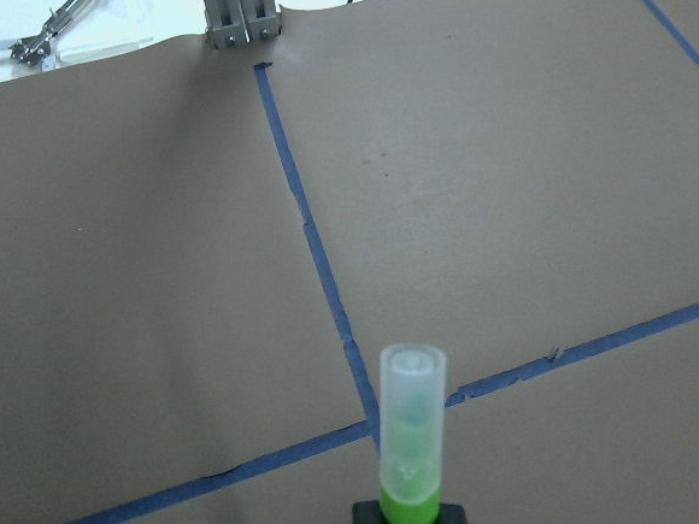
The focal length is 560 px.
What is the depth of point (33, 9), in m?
0.719
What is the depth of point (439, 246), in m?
0.429
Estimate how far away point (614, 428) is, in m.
0.362
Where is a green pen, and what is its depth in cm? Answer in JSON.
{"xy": [411, 368], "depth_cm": 13.6}
